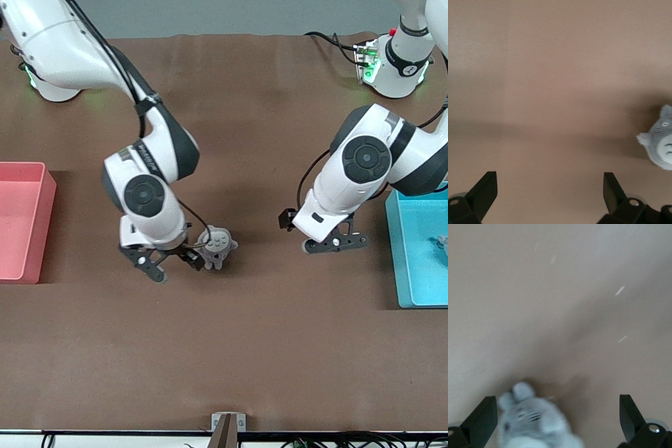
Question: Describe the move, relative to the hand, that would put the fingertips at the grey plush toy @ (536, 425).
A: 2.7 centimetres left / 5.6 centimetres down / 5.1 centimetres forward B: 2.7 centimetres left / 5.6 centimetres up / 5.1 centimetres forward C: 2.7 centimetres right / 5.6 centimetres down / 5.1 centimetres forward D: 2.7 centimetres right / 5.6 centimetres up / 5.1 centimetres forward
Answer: A

